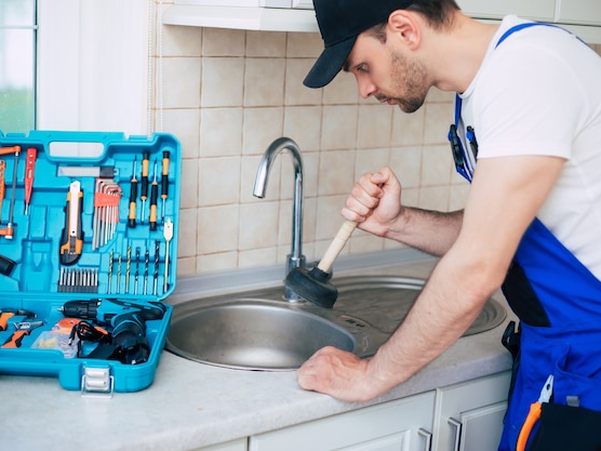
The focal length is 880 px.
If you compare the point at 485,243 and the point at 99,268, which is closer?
the point at 485,243

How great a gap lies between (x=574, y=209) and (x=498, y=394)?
548 mm

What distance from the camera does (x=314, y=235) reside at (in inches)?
89.2

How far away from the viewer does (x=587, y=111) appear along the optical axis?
134cm

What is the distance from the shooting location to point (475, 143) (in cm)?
155

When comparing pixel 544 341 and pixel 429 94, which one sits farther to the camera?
pixel 429 94

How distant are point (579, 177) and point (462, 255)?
0.78 feet

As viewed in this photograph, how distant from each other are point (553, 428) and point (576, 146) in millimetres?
485

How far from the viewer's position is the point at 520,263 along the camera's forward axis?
4.99ft

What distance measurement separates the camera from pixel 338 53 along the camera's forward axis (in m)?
1.47

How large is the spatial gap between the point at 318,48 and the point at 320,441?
3.28 feet

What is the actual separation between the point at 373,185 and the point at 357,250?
2.11 ft

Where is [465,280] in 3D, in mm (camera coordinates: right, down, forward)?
(255, 85, 1357)

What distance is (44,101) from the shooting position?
1.98 metres

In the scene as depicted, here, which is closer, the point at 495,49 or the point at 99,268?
the point at 495,49

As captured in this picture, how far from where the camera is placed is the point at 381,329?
193cm

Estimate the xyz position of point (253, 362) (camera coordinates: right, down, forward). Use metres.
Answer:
(-0.11, 0.32, 2.06)

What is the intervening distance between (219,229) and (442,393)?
2.26ft

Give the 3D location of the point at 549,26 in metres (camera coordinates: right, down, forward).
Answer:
(0.40, -0.32, 1.42)

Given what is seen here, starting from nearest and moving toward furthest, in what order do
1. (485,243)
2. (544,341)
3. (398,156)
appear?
(485,243) → (544,341) → (398,156)

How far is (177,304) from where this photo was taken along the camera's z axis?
1979 mm

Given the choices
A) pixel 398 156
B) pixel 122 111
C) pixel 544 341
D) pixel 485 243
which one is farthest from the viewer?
pixel 398 156

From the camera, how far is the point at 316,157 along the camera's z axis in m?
2.21
